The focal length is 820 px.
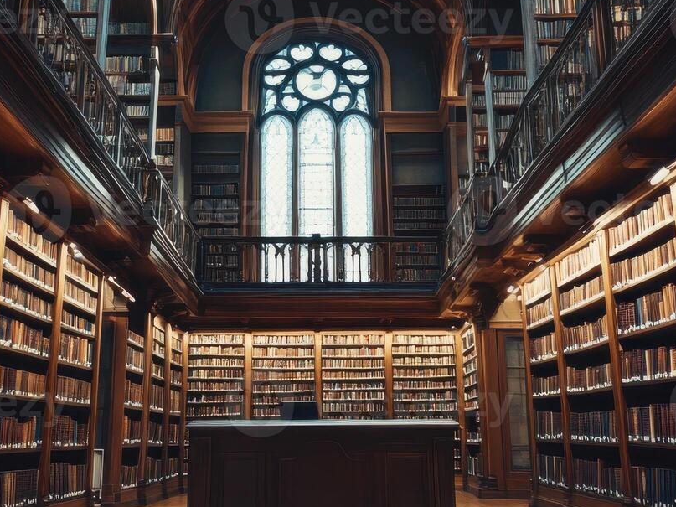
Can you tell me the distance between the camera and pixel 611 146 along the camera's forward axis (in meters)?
4.55

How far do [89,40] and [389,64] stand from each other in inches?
306

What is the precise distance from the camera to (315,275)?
37.9ft

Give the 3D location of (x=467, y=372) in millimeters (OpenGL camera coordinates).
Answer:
(1686, -1545, -10697)

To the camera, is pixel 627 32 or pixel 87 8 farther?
pixel 87 8

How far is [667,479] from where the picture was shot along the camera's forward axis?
196 inches

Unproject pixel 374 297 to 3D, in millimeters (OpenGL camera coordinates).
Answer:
(470, -569, -10732)

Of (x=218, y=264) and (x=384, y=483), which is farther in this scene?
(x=218, y=264)

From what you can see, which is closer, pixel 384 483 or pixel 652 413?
pixel 384 483

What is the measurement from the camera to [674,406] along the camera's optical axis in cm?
485

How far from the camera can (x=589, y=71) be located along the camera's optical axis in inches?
201

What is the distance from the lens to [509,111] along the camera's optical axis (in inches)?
330

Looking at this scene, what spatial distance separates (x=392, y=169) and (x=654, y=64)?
952 cm

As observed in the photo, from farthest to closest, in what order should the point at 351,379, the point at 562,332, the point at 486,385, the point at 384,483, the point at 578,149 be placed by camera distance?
the point at 351,379 → the point at 486,385 → the point at 562,332 → the point at 578,149 → the point at 384,483

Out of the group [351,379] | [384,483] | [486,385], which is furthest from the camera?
[351,379]

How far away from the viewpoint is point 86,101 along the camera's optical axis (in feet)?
19.1

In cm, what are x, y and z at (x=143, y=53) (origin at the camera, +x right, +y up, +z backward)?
(-213, 220, -885)

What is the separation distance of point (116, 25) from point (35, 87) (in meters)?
5.42

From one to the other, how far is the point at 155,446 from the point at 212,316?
1958mm

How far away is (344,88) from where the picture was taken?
1423cm

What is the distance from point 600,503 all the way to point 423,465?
2.83 meters

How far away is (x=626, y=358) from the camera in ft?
18.3

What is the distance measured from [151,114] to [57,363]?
10.5 feet
